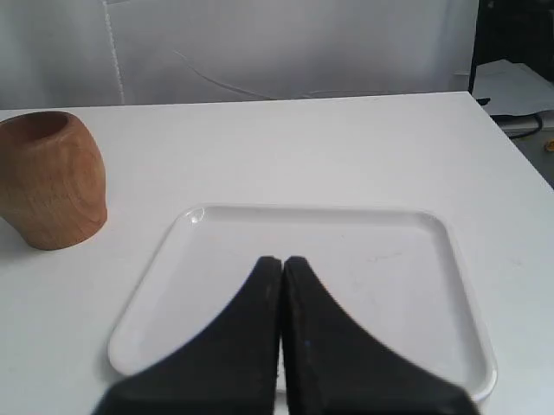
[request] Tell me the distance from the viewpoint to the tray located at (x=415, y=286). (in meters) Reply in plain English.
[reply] 0.355 m or so.
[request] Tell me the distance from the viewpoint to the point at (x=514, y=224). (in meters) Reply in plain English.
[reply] 0.417 m or so.
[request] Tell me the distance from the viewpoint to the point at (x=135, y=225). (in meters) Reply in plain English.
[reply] 0.451 m or so.
